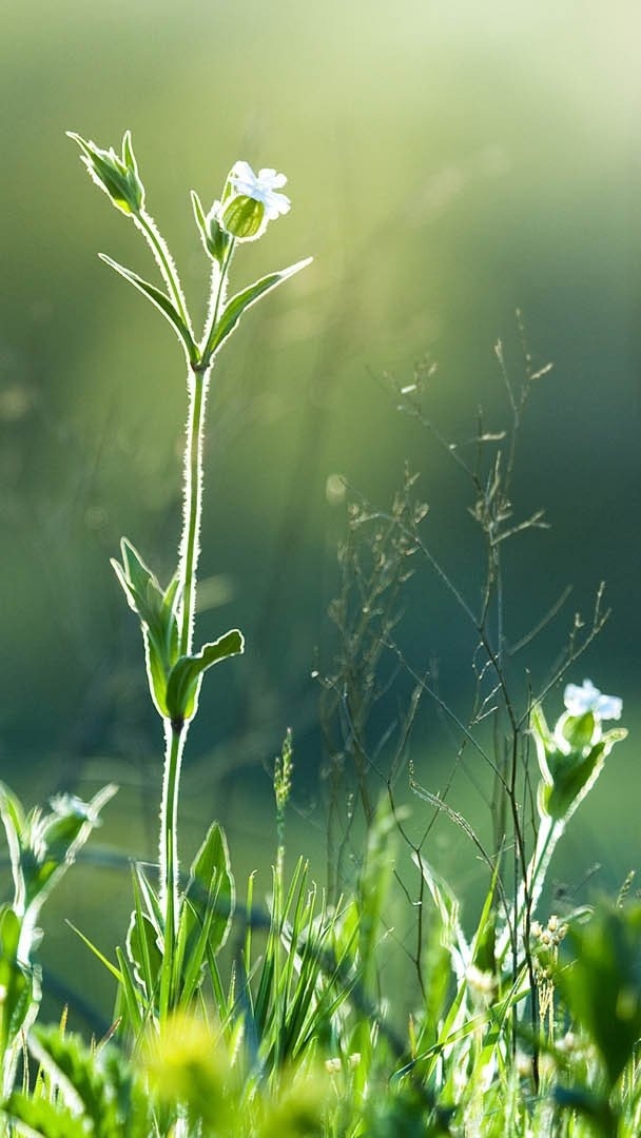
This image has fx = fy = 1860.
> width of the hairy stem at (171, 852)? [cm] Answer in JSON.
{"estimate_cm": 0.6}
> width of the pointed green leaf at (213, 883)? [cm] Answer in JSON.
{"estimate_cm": 1.8}
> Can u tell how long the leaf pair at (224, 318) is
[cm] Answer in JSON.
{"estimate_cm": 7.5}
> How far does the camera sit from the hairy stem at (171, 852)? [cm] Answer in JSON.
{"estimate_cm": 66.5}
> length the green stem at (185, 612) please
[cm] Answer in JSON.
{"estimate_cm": 29.2}
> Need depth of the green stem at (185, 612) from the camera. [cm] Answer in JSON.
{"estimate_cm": 67.9}
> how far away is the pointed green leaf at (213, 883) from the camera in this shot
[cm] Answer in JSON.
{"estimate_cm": 73.5}
